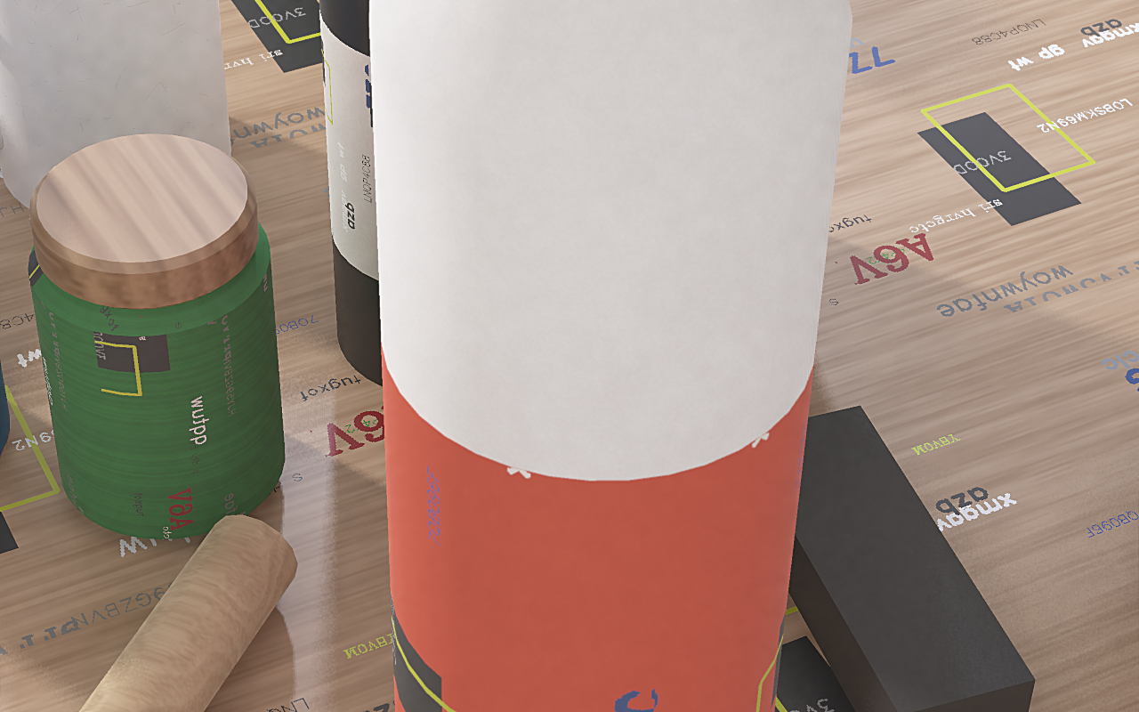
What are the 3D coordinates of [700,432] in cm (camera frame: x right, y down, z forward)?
(2.5, 1.5, 47.3)

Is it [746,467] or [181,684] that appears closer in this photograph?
[746,467]

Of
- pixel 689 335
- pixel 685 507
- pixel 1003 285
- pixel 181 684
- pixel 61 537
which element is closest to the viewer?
pixel 689 335

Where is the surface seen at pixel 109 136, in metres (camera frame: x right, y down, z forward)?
(-0.138, -0.066, 0.754)

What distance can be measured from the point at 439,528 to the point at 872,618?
6.57 inches

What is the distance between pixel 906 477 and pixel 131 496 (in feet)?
0.67

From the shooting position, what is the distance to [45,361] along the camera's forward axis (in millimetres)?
648

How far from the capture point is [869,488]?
66.6 cm

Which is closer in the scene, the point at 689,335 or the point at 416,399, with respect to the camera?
the point at 689,335

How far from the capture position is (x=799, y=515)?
2.157ft

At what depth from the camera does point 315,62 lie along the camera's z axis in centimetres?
84.5

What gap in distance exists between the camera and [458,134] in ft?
1.42

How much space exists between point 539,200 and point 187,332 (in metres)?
0.21

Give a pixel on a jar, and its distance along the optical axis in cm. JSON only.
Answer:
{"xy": [157, 335], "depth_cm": 62.1}

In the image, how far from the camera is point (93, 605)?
2.158 feet

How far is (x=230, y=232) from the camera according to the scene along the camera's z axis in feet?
2.04

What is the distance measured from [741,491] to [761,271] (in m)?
0.06

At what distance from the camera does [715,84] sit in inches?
16.73
